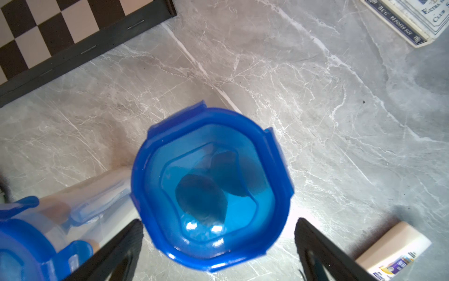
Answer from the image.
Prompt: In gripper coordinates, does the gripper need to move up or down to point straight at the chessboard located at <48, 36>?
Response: up

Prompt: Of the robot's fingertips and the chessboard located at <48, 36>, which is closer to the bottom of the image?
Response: the robot's fingertips

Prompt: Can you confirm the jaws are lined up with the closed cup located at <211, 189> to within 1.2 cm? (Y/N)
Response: N

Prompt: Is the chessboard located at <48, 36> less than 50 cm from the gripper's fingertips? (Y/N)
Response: Y

